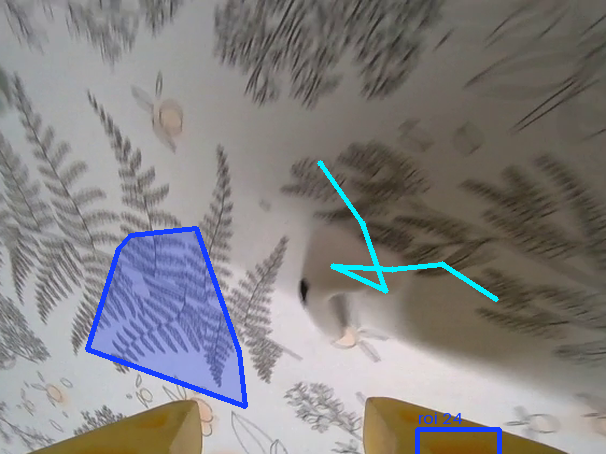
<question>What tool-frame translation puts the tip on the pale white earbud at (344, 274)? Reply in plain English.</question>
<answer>For the tool tip to get to the pale white earbud at (344, 274), move it 16 millimeters to the right, 23 millimeters up and 25 millimeters forward.</answer>
